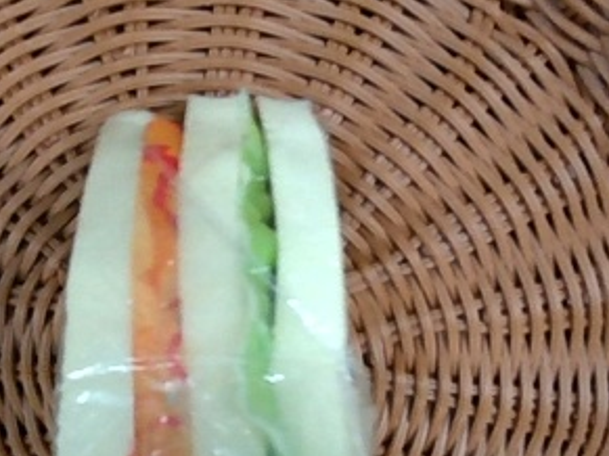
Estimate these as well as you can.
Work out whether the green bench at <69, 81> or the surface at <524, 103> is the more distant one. green bench not found
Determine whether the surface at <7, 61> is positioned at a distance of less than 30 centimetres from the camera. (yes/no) yes
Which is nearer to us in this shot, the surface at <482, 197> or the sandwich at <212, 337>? the sandwich at <212, 337>
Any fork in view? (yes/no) no
